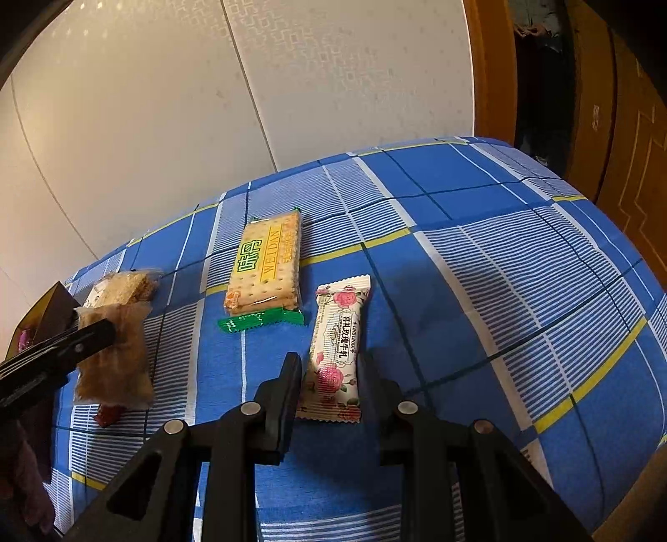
What depth does the camera see point (385, 461) at (cm)?
Somewhere near 6.5 cm.
What depth does the camera see point (241, 139) at (cm)?
30.1 cm or so.
Tell me which of point (219, 490) and point (194, 255) sits nearer to the lens.
Should be point (219, 490).
